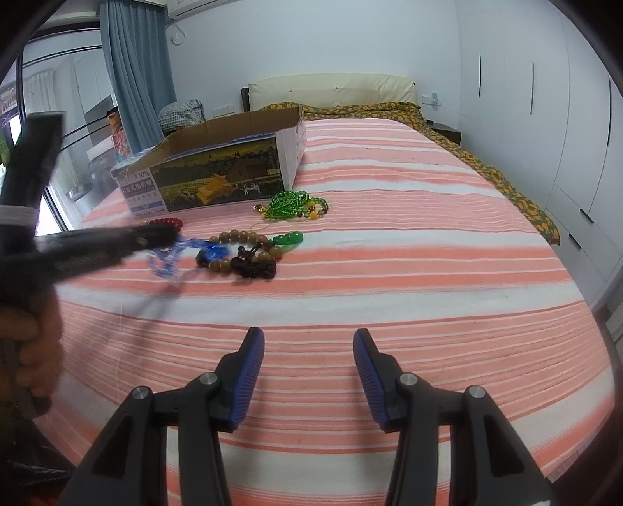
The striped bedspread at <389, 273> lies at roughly 18.1 centimetres from the camera.
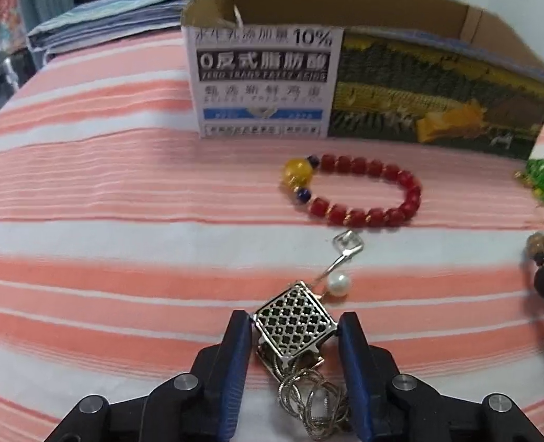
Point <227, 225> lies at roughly 16.3 centimetres from the camera.
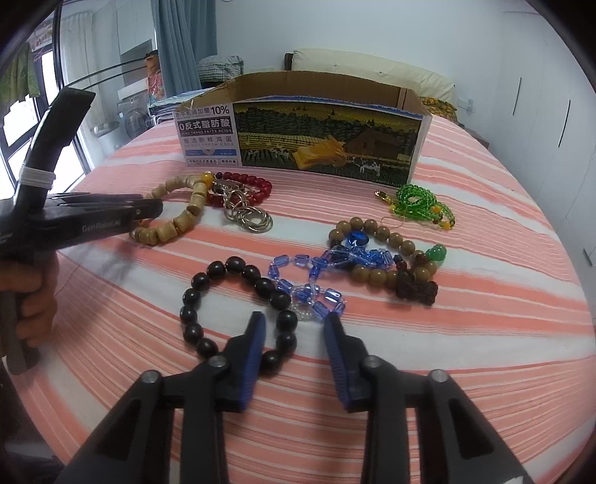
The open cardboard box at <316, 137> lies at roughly 19.9 centimetres from the camera.
